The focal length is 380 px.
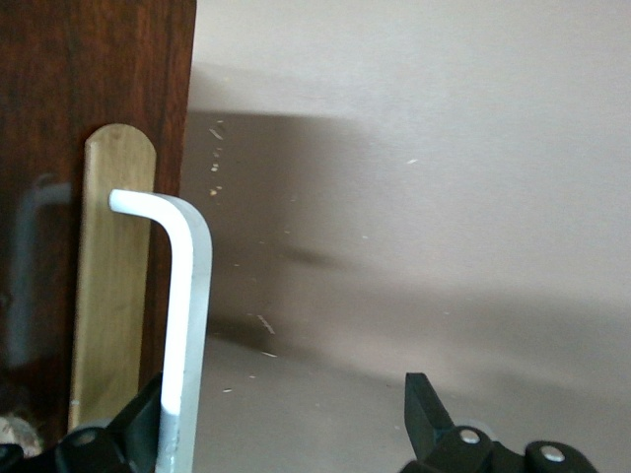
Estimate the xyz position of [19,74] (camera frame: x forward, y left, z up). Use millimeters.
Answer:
(105, 83, 46)

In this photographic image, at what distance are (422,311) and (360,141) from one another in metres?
0.117

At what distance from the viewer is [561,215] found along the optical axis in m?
0.216

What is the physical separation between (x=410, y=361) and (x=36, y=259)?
0.210 metres

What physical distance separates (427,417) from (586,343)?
0.512ft

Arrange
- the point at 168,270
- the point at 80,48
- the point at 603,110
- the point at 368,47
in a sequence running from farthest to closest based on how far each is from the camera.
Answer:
the point at 368,47 → the point at 603,110 → the point at 168,270 → the point at 80,48

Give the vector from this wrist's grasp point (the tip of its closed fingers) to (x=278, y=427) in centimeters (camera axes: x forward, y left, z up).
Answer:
(11.6, 1.9, -7.5)

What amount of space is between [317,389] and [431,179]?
16.2cm

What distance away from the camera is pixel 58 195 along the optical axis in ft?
0.389

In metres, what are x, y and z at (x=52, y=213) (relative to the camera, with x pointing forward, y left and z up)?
(0.117, 0.082, 0.009)

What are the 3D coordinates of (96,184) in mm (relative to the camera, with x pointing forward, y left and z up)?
(125, 73, 18)

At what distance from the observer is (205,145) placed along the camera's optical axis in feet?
0.922

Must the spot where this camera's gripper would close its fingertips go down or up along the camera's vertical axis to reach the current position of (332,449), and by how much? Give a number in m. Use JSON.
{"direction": "down", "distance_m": 0.086}

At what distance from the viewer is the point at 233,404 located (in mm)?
290

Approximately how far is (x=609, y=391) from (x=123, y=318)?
0.255 meters

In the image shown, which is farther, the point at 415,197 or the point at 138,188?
the point at 415,197

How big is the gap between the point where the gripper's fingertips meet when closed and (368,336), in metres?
0.101

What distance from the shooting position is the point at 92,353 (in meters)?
0.130

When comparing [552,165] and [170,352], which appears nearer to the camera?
[170,352]

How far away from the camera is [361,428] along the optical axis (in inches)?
10.28

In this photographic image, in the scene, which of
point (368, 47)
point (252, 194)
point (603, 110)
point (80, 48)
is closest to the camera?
point (80, 48)

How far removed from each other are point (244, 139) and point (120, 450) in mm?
211

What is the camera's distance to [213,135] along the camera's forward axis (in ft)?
0.914

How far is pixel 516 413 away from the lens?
0.231 meters

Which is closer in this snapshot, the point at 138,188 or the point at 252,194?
the point at 138,188

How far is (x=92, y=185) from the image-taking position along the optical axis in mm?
124

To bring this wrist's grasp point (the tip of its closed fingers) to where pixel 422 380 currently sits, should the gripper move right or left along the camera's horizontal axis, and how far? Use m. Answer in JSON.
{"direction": "right", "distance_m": 0.048}
